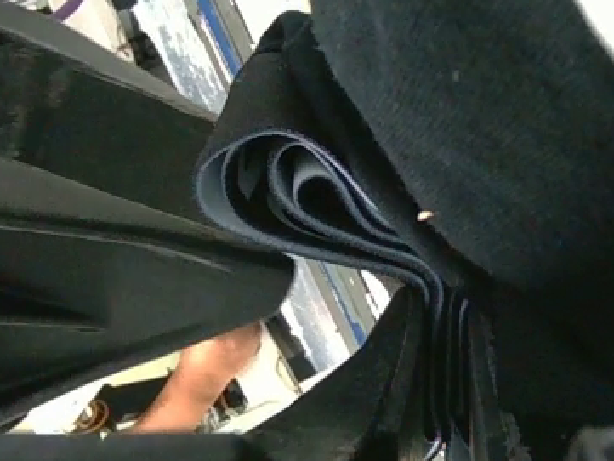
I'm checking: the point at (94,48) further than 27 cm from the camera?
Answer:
No.
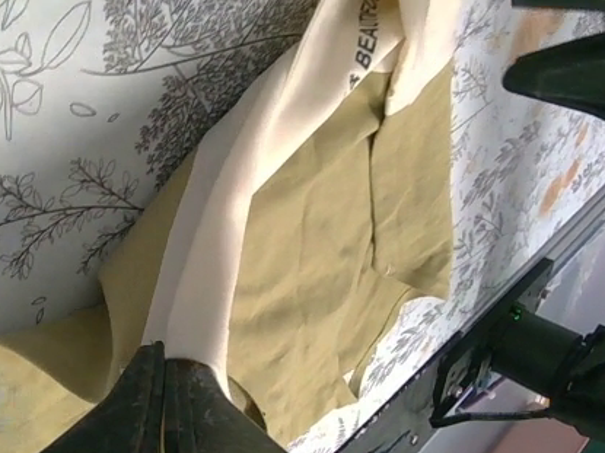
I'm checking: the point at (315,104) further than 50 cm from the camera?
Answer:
No.
